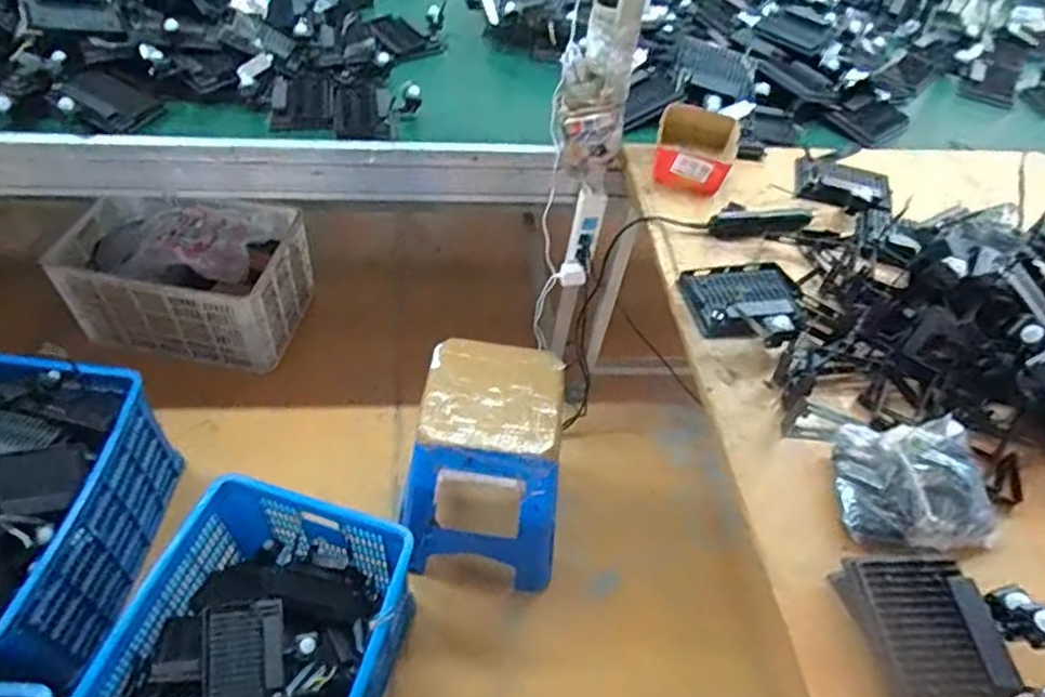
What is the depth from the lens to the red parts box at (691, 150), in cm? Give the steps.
Opposite edges: (704, 108), (685, 192)
Real size parallel to the image plane ≈ 16.7 cm
Size in the image = √((704 - 685)² + (192 - 108)²) = 86 px
Focal length ≈ 650 px
Distance = focal length × real size / size in the image = 650 × 16.7 / 86 = 126.2 cm
